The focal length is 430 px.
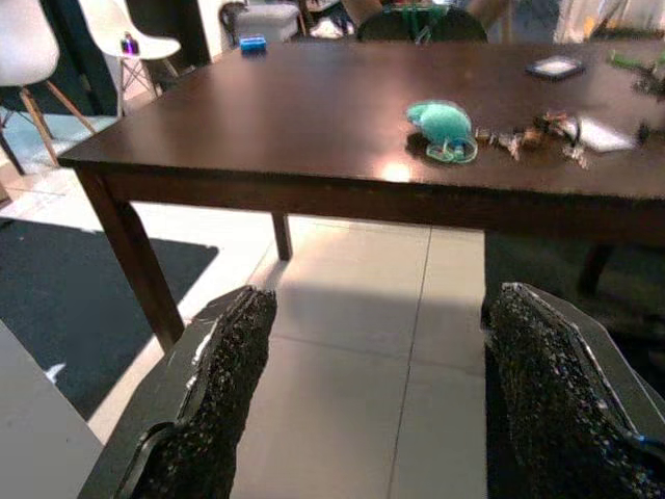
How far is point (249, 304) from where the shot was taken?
97 mm

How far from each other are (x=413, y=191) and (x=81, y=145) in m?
0.486

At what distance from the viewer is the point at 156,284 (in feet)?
2.416

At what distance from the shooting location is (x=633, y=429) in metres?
0.062

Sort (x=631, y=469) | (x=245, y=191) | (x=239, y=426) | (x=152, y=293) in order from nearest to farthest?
(x=631, y=469) → (x=239, y=426) → (x=245, y=191) → (x=152, y=293)

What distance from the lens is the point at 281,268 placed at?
1436mm

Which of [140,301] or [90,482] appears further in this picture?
[140,301]

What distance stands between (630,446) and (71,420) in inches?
17.64

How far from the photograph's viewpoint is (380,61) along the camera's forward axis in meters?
0.872

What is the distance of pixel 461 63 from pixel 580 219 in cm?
53.3

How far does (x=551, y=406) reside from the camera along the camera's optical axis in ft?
0.252

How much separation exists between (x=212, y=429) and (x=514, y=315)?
68 mm

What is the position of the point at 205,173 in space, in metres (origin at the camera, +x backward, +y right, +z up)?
(-0.534, -0.165, 0.098)

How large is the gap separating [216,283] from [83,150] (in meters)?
0.828

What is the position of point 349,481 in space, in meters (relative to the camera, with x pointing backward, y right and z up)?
(-0.866, 0.026, -0.468)

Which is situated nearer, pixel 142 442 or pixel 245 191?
pixel 142 442

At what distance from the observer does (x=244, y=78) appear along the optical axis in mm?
832

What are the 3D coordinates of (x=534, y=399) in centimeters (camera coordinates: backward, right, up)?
(-8.3, 3.8, -2.9)

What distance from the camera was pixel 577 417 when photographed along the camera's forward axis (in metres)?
0.070

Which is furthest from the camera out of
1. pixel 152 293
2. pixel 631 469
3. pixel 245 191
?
pixel 152 293

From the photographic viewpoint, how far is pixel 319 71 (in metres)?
0.840

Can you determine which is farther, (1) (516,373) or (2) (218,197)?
(2) (218,197)

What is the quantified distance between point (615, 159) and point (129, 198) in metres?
0.626
